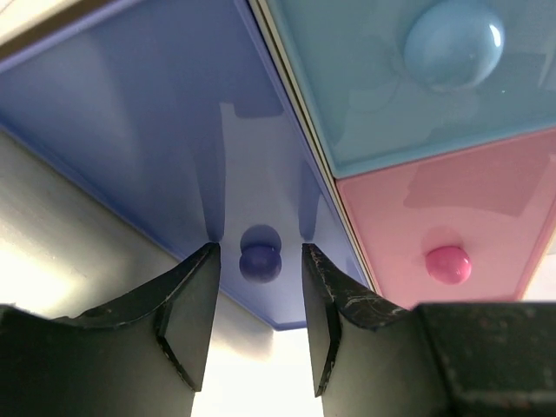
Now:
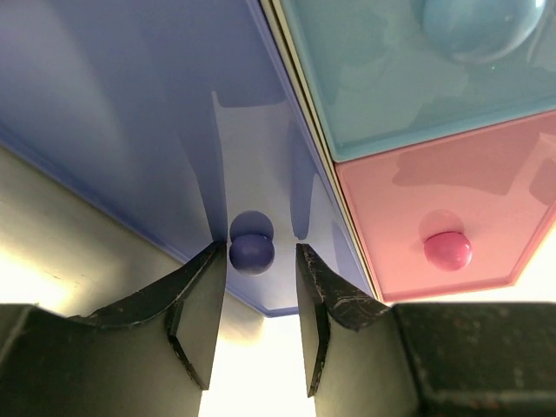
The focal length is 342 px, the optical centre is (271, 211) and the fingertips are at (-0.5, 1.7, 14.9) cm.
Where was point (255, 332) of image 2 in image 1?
[264, 344]
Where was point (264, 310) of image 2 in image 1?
[273, 323]
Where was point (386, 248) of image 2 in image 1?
[387, 261]
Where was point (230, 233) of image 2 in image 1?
[240, 244]
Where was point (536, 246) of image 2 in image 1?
[537, 259]
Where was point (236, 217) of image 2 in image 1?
[247, 230]
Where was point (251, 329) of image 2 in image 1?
[260, 341]
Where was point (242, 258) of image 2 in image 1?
[250, 270]
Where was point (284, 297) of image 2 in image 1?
[293, 311]
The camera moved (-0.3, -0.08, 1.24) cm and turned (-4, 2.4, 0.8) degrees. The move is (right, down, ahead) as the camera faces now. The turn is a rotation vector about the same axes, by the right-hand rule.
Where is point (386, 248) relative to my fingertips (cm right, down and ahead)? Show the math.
Same point in image 1: (387, 261)
Lens distortion: small
Corrected for the turn = (387, 261) rotated by (4, -2.4, -0.8) degrees = (371, 235)
Shift in x = 371 − 386 = -15 px
Pixels from centre = 371 − 271 = 100 px
Depth = (focal length × move right − pixels from centre × move ahead) ÷ shift = (342 × (-0.3) − 100 × 1.24) ÷ (-15) = (-102.6 − 124) ÷ (-15) = -226.6 ÷ (-15) = 15.1 cm
Right of the camera = (x − centre x) × depth ÷ focal length = (386 − 271) × 15.1 ÷ 342 = 5.1 cm
Down from the camera = (y − centre y) × depth ÷ focal length = (248 − 211) × 15.1 ÷ 342 = 1.6 cm
Offset = (right, down, depth) − fingertips = (5.1, 1.6, 15.1) − (-0.5, 1.7, 14.9) = (5.6, -0.1, 0.2) cm
If I closed now, would that point be between the fingertips? no
